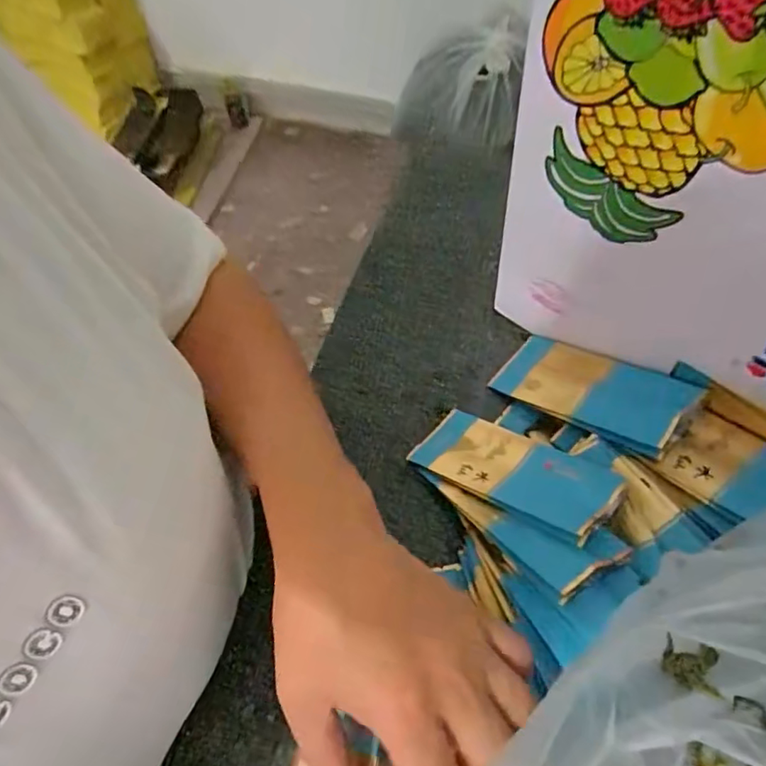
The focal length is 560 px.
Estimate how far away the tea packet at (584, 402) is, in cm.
37.3
